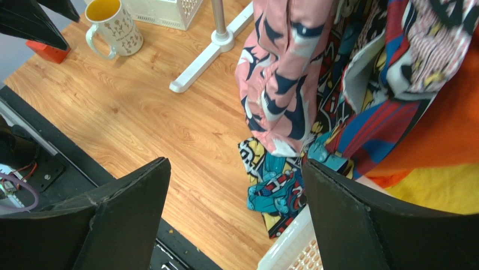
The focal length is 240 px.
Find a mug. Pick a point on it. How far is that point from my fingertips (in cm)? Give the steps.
Where the fingertips would meet: pixel (235, 162), depth ≈ 14.9 cm
Mug: pixel (107, 14), depth ≈ 58.4 cm
Forward = object depth - fingertip depth = 58.4 - 14.9 = 43.5 cm
Right of the fingertips ≈ -31.5 cm
Down from the fingertips ≈ -31.0 cm
Straight-line distance = sqrt(forward^2 + right^2 + down^2) = sqrt(43.5^2 + (-31.5)^2 + (-31.0)^2) = 62.0 cm
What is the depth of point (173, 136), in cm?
53.9
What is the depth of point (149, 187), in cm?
11.3
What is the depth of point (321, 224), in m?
0.111
